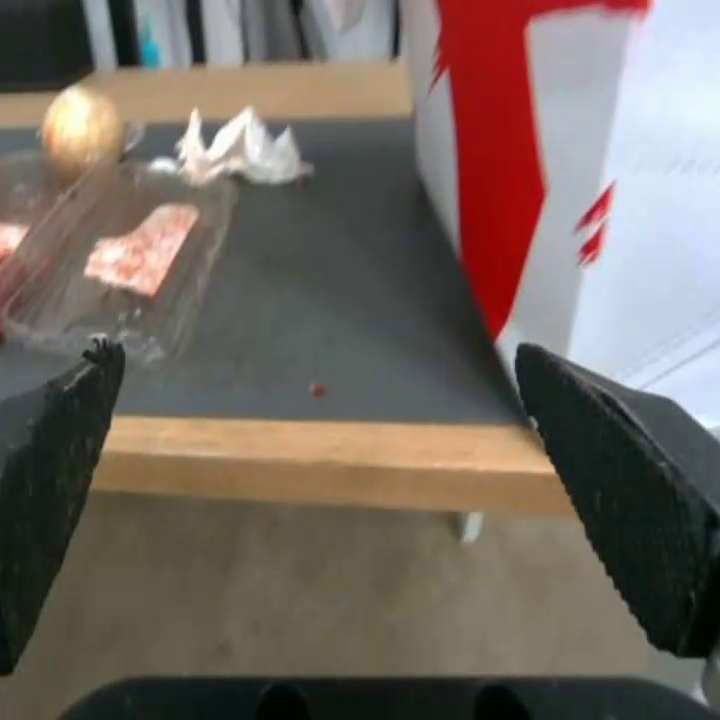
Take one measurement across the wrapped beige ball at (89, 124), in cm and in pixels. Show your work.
Physical span: about 7.6 cm
Edges: (42, 148), (117, 111)
Span in the image = sqrt((117 - 42)^2 + (148 - 111)^2) = 84 px
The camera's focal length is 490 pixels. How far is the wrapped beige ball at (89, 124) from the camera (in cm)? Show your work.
Distance from the camera = focal length * physical span / span in the image = 490 * 7.6 / 84 = 44.3 cm
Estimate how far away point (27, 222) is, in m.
0.399
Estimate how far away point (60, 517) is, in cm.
9.6
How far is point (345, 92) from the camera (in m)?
0.635
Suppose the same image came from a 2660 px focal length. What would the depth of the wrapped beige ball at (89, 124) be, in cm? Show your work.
Distance from the camera = focal length * physical span / span in the image = 2660 * 7.6 / 84 = 240.7 cm
